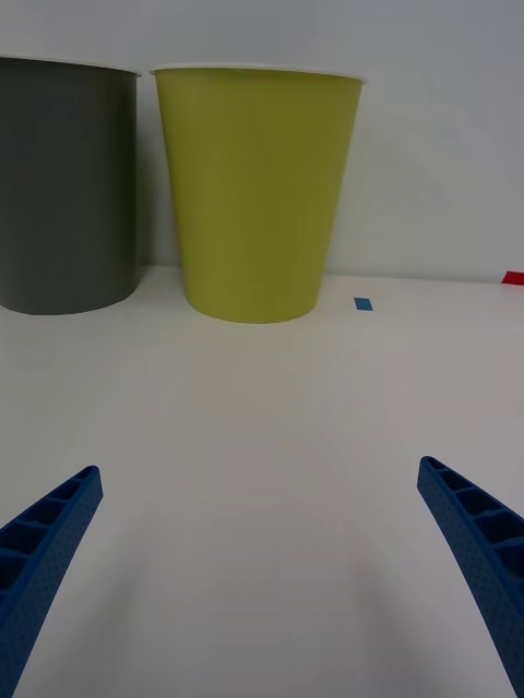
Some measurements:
The point at <139, 213> sits 57.6 centimeters from the camera.
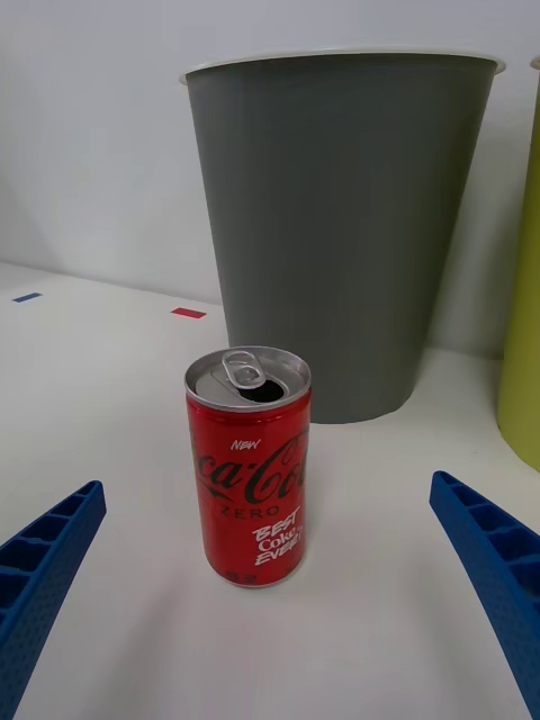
The point at <246, 20> sits 39.8 centimeters from the camera.
